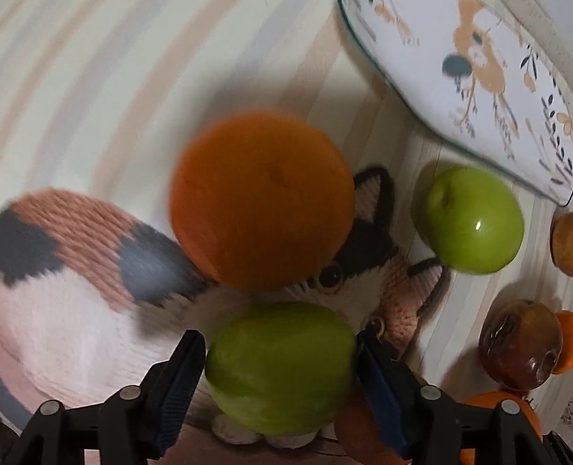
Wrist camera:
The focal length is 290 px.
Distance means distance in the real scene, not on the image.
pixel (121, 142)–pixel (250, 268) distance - 8.7cm.
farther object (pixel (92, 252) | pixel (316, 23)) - Pixel (316, 23).
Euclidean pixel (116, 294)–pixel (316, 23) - 17.7cm.
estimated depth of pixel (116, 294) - 11.4cm.
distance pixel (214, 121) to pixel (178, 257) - 6.3cm.
